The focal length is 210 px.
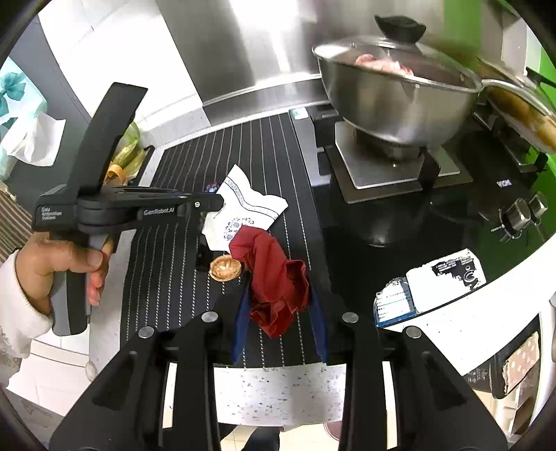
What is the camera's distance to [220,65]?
1.091 feet

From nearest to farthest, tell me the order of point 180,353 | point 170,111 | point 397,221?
point 180,353, point 397,221, point 170,111

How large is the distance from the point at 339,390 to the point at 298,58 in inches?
20.78

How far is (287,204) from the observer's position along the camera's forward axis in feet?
0.899

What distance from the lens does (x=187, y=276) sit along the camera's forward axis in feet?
0.828

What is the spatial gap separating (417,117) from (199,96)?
42.3 cm

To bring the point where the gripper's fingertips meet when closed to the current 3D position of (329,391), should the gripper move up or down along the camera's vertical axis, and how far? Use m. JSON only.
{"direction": "down", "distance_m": 0.123}

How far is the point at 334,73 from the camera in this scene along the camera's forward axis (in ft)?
0.582

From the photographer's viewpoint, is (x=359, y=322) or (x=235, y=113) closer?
(x=359, y=322)

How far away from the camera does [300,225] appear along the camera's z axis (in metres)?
0.256

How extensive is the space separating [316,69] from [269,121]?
0.512ft

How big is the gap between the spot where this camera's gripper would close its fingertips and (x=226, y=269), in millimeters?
117

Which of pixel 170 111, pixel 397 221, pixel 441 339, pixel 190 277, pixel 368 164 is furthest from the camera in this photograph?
pixel 170 111

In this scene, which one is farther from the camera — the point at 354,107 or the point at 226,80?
the point at 226,80

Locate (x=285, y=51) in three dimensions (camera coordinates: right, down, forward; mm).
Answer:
(17, -343, 321)

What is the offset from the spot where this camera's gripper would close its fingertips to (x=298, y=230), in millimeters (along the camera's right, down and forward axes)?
(24, -29, 124)

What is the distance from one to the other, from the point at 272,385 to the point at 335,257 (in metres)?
0.152

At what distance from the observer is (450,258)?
0.184 metres

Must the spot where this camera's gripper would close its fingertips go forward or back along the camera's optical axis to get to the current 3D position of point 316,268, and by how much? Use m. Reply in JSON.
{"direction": "forward", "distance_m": 0.095}

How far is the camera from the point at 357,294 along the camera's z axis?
0.198m

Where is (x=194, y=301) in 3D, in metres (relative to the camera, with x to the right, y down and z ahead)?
(-0.100, 0.093, 0.232)

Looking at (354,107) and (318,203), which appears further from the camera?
(318,203)

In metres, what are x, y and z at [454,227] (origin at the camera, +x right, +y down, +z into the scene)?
(0.220, 0.004, 0.200)

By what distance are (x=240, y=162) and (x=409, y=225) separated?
0.270m

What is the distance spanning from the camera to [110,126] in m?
0.098

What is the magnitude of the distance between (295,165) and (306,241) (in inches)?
5.04

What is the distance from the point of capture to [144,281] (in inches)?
10.31
